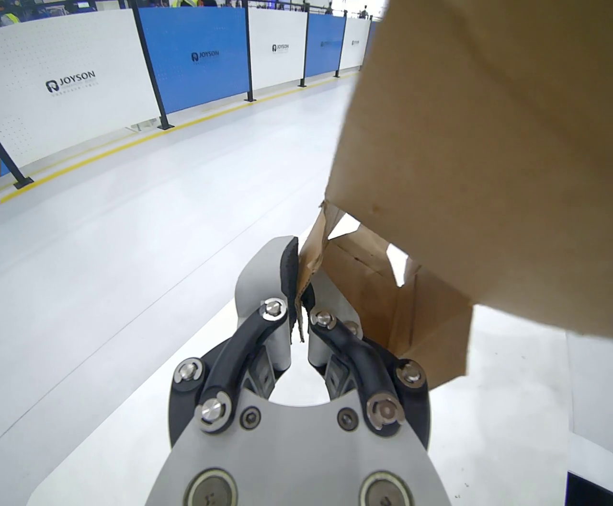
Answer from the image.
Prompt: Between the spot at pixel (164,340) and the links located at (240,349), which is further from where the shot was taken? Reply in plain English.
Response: Between the links located at (240,349) and the spot at pixel (164,340), the more distant from the lens is the spot at pixel (164,340).

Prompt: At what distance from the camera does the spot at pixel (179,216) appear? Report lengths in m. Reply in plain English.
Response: In this image, the depth of the spot at pixel (179,216) is roughly 1.58 m.

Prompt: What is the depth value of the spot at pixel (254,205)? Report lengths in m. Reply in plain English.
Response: The camera's distance to the spot at pixel (254,205) comes out to 1.72 m.

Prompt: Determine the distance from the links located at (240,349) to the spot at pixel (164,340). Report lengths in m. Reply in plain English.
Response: The actual distance between the links located at (240,349) and the spot at pixel (164,340) is close to 1.16 m.

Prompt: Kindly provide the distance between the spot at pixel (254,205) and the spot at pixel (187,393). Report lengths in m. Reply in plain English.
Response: The actual distance between the spot at pixel (254,205) and the spot at pixel (187,393) is close to 1.74 m.

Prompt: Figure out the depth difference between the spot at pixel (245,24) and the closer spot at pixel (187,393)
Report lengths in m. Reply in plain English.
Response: Taking the spot at pixel (187,393) as the reference, the spot at pixel (245,24) is farther away by 2.57 m.

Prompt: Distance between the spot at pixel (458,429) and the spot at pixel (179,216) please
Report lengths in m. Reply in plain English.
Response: The straight-line distance between the spot at pixel (458,429) and the spot at pixel (179,216) is 1.73 m.

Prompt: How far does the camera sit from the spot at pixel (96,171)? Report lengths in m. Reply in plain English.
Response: The z-distance from the camera to the spot at pixel (96,171) is 1.86 m.

